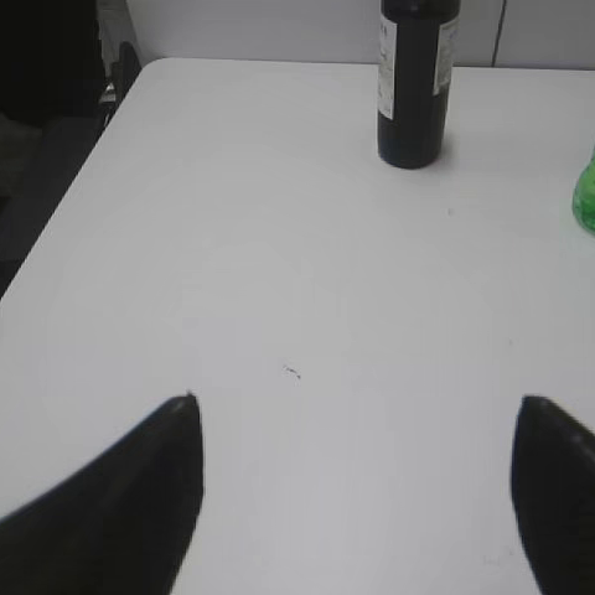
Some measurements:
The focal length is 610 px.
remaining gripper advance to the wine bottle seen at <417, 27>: 0.367 m
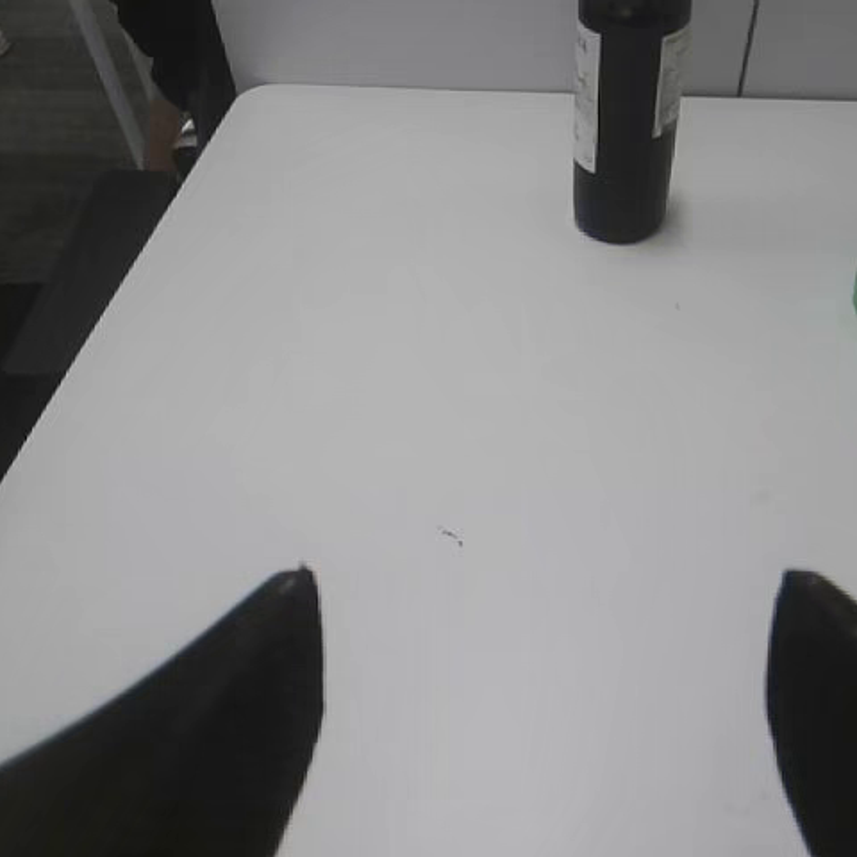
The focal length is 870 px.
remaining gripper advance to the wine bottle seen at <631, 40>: 0.367 m
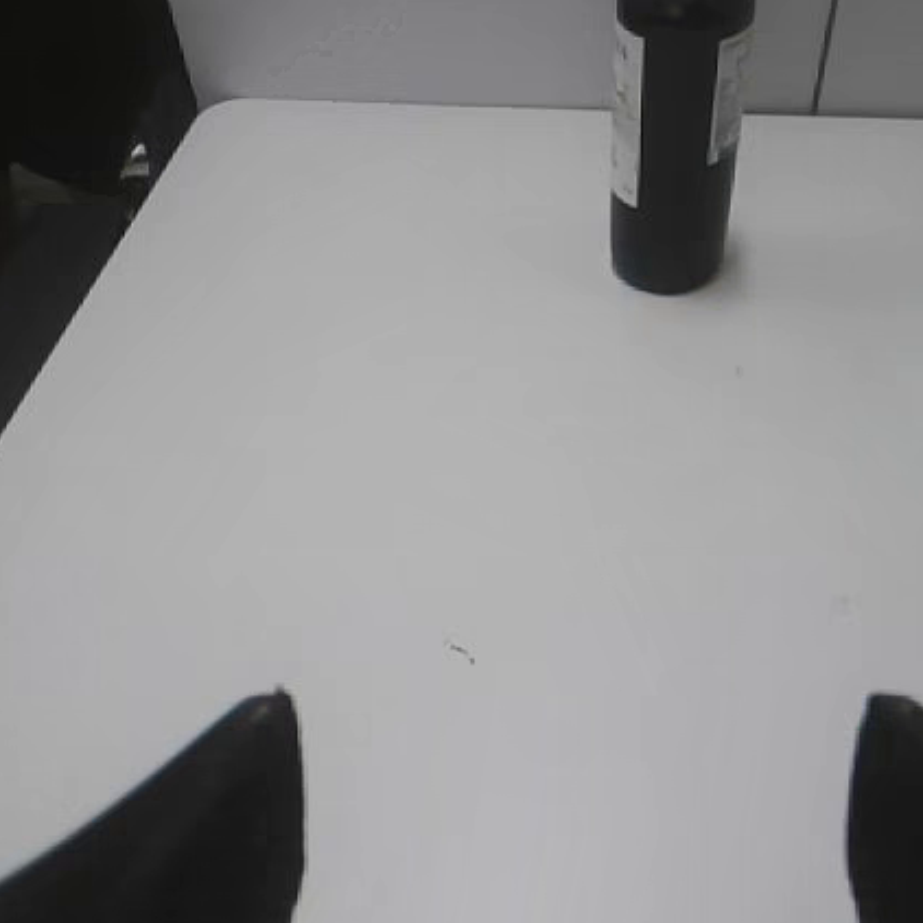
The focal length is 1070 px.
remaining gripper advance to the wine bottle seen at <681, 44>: 0.367 m
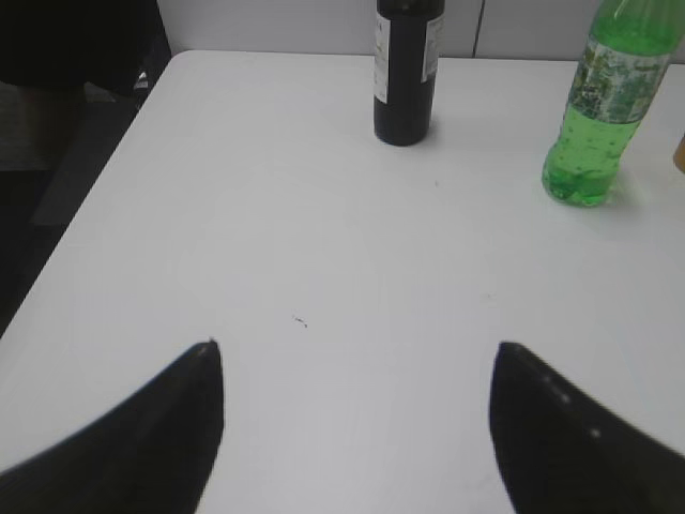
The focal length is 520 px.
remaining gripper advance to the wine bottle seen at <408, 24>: 0.367 m
